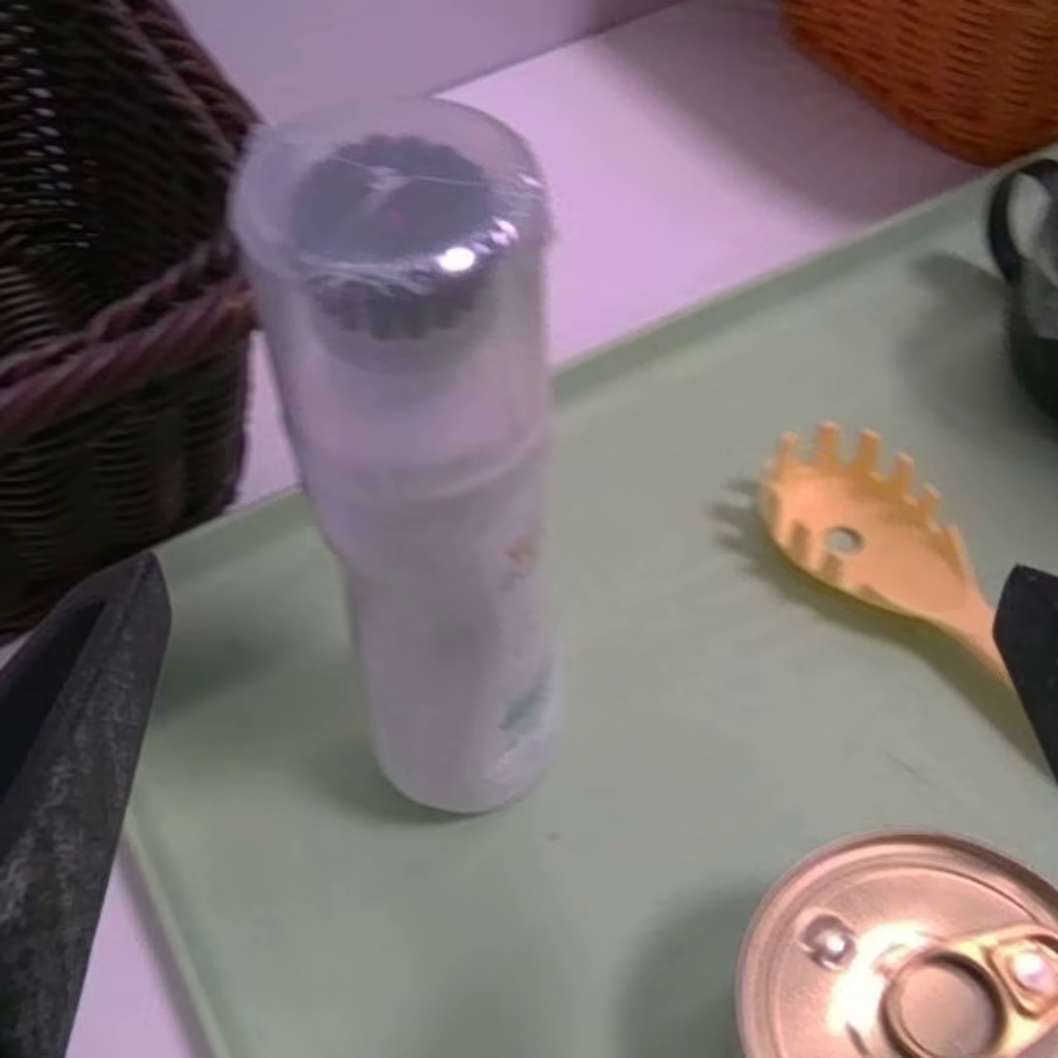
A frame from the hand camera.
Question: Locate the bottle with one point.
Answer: (423, 470)

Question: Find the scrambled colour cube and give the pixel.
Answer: Not found.

